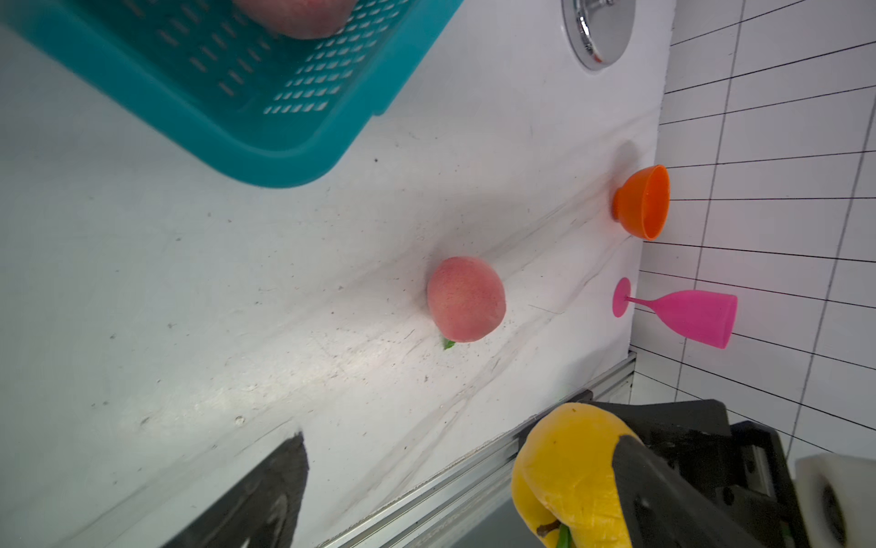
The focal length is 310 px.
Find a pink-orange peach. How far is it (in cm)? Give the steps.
Location: (466, 290)
Endpoints: (448, 258), (484, 336)
Size in pixels = √((484 - 448)² + (336 - 258)²) = 86 px
Real size ≈ 7.3 cm
Depth = focal length · real size / size in pixels = 310 · 7.3 / 86 = 26.3 cm
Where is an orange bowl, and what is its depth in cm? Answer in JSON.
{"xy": [640, 204], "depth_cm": 46.0}
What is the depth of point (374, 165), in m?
0.255
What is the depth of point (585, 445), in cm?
15.8
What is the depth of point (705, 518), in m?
0.060
